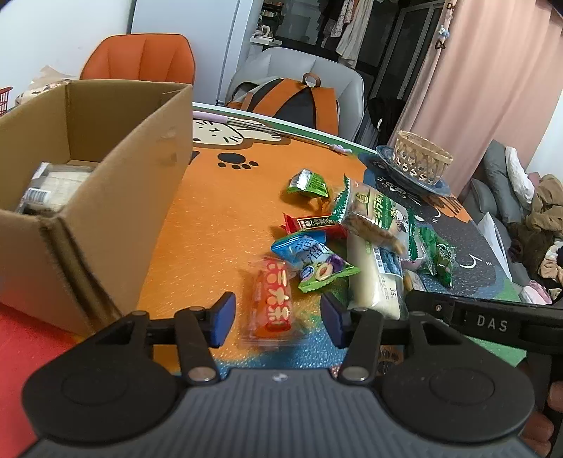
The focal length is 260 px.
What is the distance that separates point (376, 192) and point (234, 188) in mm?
146

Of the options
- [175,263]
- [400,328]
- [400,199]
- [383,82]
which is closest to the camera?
[400,328]

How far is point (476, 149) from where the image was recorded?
145.7 centimetres

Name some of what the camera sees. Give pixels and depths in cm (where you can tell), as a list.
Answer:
- wrapped snack (53, 187)
- orange-red packet (273, 299): 16.0 cm
- cardboard box (106, 211): 9.0 cm

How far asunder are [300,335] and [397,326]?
91 millimetres

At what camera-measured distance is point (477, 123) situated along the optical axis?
132.0cm

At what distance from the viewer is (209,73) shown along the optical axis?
92.4cm

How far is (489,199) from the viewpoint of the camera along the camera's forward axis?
4.769 ft

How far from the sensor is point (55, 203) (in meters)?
0.150

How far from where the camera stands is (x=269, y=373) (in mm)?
60

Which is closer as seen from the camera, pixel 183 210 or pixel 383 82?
pixel 183 210

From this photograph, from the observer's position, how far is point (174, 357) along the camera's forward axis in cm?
13.2

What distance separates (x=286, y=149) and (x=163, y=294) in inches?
11.86

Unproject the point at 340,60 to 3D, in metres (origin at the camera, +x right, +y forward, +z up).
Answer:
(0.593, 2.077, 1.691)

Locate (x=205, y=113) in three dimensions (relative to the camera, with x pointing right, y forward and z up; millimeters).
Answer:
(-130, 412, 212)

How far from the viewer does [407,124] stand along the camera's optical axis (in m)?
1.397

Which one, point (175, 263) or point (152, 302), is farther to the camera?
point (175, 263)
